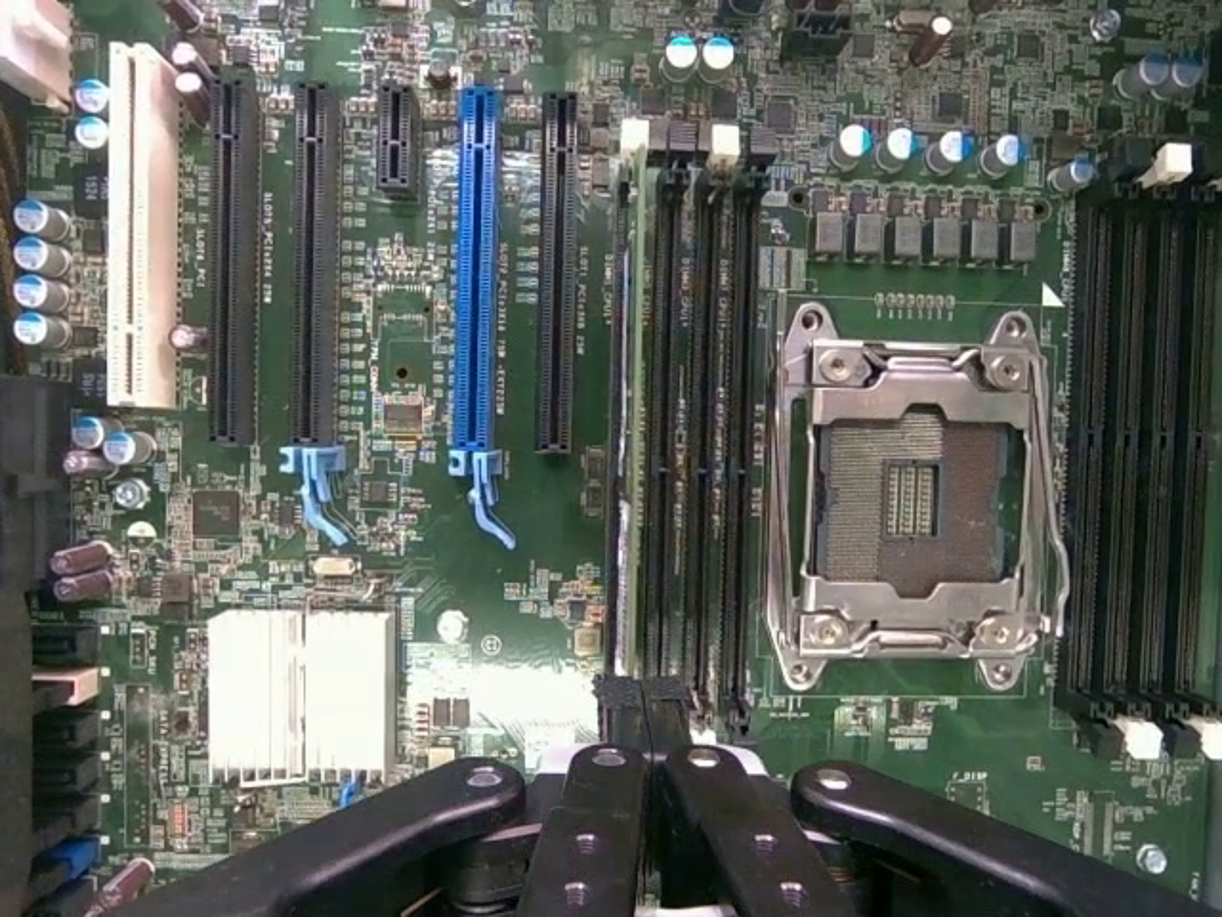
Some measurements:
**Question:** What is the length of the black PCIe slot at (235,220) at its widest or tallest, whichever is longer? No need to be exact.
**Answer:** 4 inches.

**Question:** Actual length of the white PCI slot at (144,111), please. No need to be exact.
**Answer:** 3 inches.

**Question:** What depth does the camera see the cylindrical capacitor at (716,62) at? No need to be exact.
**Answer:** 7 inches.

